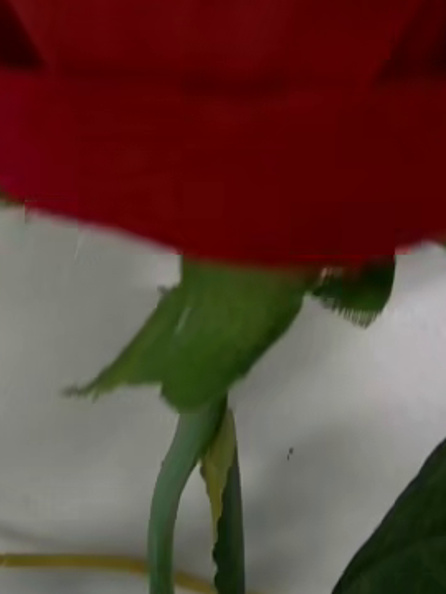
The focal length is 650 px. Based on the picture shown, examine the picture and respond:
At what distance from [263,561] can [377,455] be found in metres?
0.031

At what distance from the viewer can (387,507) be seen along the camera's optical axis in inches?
4.78

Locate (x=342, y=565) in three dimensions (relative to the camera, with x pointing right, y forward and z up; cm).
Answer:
(2.3, 12.5, -5.2)

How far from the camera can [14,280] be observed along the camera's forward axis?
102 millimetres

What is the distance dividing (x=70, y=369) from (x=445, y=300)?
0.062 m

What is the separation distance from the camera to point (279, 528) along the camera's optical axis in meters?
0.121

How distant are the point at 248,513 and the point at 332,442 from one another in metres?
0.021

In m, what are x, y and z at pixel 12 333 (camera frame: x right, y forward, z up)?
(-0.035, 0.105, -0.006)

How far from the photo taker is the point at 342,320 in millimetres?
108

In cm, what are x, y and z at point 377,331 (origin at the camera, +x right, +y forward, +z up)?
(2.5, 10.9, -0.6)

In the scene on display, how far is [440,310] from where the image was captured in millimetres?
109

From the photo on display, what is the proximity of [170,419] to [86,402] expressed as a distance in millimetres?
15

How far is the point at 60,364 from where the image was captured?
10.7 centimetres

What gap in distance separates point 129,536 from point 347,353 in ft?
0.176

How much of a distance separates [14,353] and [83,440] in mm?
20

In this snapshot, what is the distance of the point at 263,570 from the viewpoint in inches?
4.88

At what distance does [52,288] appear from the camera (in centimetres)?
10.3

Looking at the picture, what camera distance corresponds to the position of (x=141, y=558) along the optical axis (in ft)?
0.399
